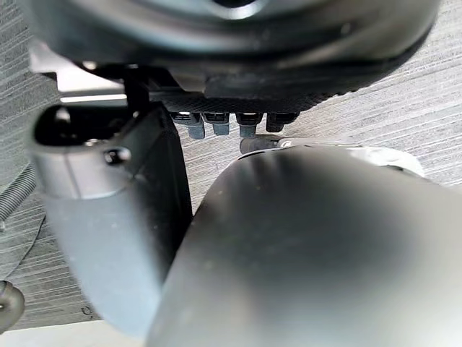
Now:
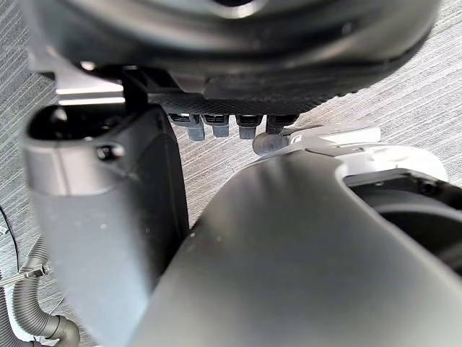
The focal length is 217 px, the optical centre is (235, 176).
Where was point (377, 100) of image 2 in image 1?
[361, 123]
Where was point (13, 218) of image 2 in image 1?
out of view
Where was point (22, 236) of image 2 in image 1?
out of view
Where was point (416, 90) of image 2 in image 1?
[397, 120]
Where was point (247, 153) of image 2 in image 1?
[234, 151]
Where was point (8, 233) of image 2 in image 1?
out of view
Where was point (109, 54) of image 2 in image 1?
on the gripper
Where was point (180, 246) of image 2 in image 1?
on the gripper
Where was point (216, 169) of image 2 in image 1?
[201, 161]
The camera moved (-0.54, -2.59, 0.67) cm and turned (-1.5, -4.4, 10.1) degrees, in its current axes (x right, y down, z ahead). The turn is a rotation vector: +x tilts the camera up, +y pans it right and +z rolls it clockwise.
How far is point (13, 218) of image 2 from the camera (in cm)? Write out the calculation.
Same point in image 1: out of view, so can't triangulate
Depth ≈ 83.0 cm
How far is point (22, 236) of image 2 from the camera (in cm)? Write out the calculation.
Same point in image 1: out of view, so can't triangulate
Depth ≈ 84.2 cm
